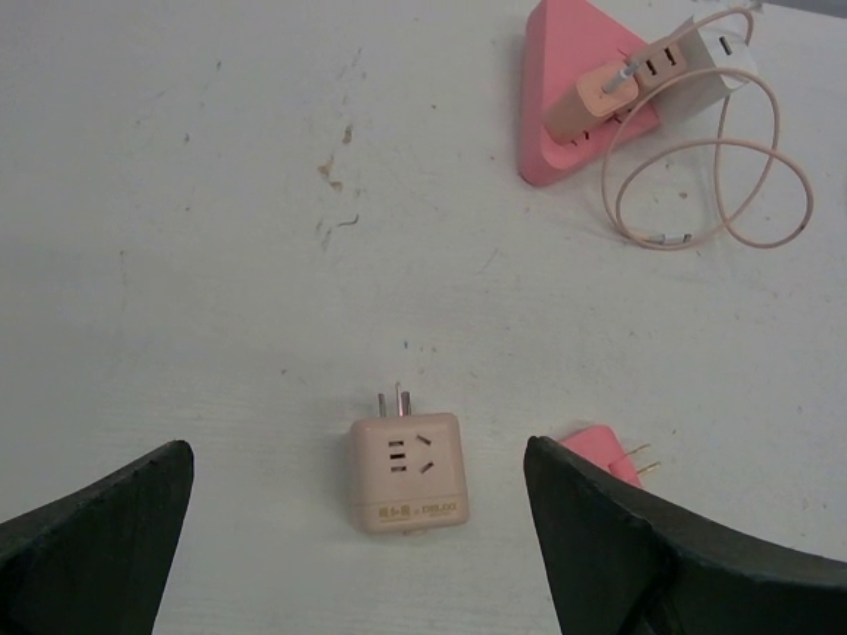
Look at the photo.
What's the forward offset of the plug at (x=408, y=475) from the fingertips along the tool axis? Round it.
It's 6 centimeters.
Which way, and how far, should the hand shift sideways to be centered on the pink triangular socket at (x=571, y=39)? Round it.
It comes to 14 centimeters right.
Tell me whether the jaws would still fall short of the pink triangular socket at (x=571, y=39) once pushed 20 centimeters along their axis.
Yes.
Relative to where the hand is now, is the plug at (x=408, y=475) left or right?
The plug at (x=408, y=475)? right.
